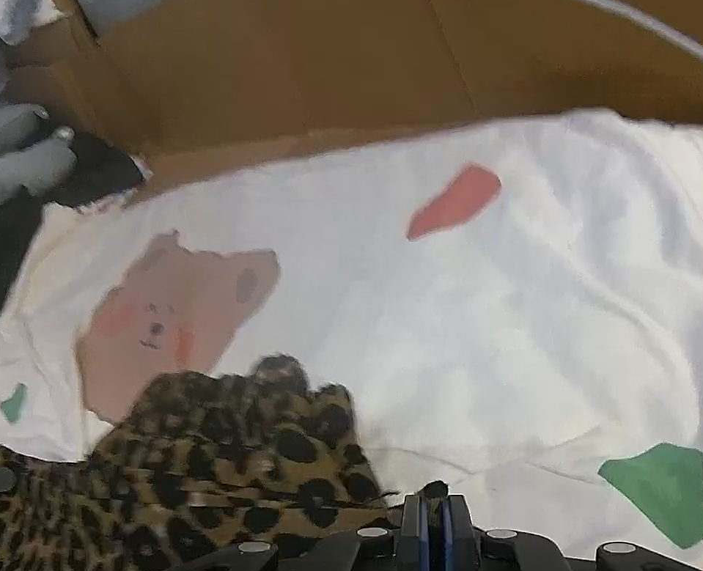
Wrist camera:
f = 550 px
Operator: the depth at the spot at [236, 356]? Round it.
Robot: roughly 14 inches
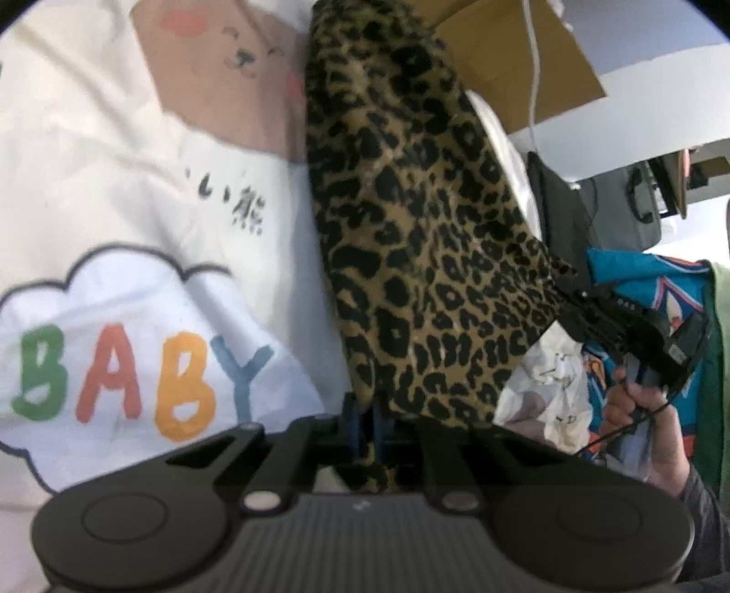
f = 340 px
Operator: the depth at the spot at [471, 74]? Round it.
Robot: roughly 19 inches
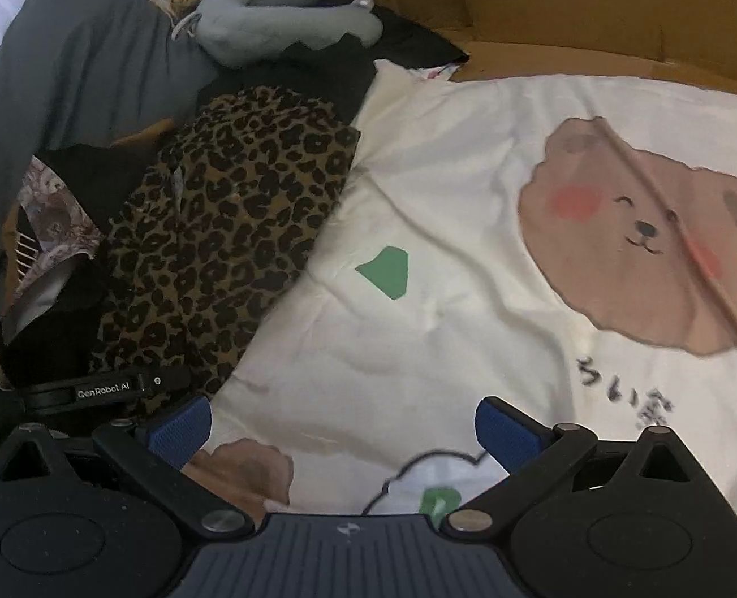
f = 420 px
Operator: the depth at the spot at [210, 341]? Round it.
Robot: roughly 13 inches
